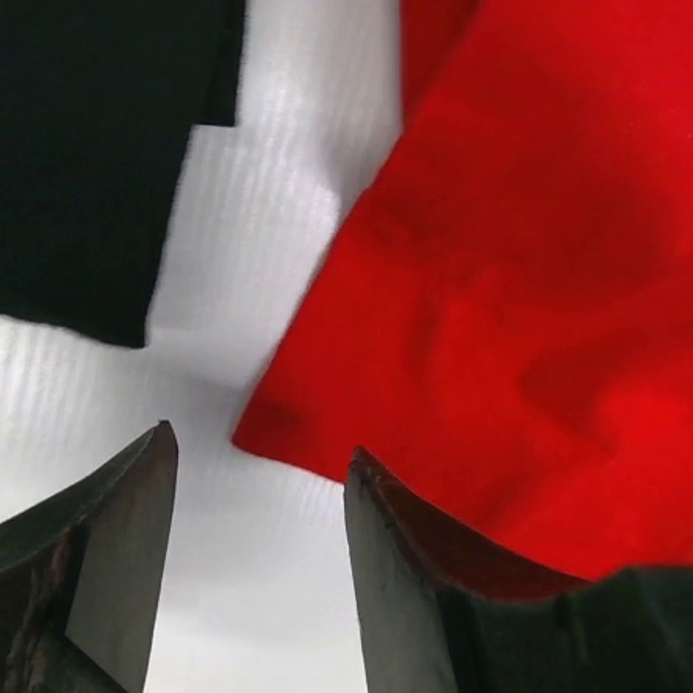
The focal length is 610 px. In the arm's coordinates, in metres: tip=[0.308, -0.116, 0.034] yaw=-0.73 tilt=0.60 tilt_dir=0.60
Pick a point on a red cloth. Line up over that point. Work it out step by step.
Red cloth: pixel (535, 319)
Going straight down, the gripper lands at: (243, 430)
Gap right in the image ≈ 0.074 m
Gap up in the image ≈ 0.031 m
Image right, in the arm's axes = (cos(yaw), sin(yaw)) = (cos(-0.73), sin(-0.73)) = (0.745, -0.667)
Image up, in the arm's axes = (-sin(yaw), cos(yaw)) = (0.667, 0.745)
Move = gap right × image right + gap up × image up = 0.074 × (0.745, -0.667) + 0.031 × (0.667, 0.745) = (0.076, -0.026) m
Goal = tip + move = (0.308, -0.116) + (0.076, -0.026) = (0.384, -0.142) m
Distance to move = √(0.076² + (-0.026)²) = 0.080 m
Lined up before the move (within 0.02 m)? 0.080 ≥ 0.02, so no
